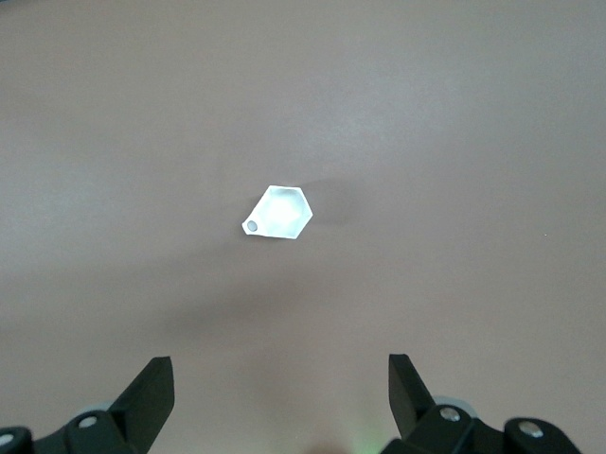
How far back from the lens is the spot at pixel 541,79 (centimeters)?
59.1 cm

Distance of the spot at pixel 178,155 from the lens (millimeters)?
637 mm

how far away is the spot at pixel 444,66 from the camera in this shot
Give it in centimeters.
59.4 cm

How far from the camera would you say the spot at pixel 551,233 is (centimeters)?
63.3 cm

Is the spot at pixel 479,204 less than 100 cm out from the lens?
Yes

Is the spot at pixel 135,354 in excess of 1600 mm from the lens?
No

